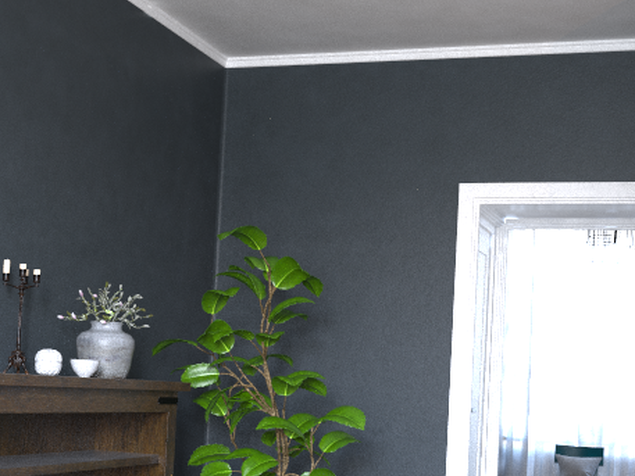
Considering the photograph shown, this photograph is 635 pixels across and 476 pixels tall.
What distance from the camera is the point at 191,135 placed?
6.56m

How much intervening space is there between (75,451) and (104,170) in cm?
130

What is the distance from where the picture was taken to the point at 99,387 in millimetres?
4584

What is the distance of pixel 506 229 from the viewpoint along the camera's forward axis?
24.2 feet

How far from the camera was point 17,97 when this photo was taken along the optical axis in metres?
4.92

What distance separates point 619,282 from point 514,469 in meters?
1.85

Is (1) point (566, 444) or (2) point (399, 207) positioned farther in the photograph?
(1) point (566, 444)

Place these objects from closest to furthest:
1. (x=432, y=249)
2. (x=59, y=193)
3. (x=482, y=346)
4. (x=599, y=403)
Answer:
(x=59, y=193)
(x=432, y=249)
(x=482, y=346)
(x=599, y=403)

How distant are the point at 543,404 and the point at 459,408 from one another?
15.0 feet

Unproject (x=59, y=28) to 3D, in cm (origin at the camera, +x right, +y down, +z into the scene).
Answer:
(-109, -88, 524)

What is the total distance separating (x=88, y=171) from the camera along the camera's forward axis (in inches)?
216

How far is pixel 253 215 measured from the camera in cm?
685

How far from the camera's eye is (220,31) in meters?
6.49

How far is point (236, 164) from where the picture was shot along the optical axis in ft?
22.7

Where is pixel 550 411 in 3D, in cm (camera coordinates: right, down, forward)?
(202, 151, 1069)

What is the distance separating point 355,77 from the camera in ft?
22.2

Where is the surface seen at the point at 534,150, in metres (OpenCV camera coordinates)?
(1.11, -0.44, 6.43)

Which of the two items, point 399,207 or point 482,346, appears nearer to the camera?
point 399,207

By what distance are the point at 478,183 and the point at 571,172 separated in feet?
1.54

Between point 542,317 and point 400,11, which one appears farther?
point 542,317

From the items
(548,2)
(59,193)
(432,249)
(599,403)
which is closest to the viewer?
(59,193)

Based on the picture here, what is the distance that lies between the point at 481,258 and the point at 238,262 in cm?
138

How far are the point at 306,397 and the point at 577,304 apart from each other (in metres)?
4.69
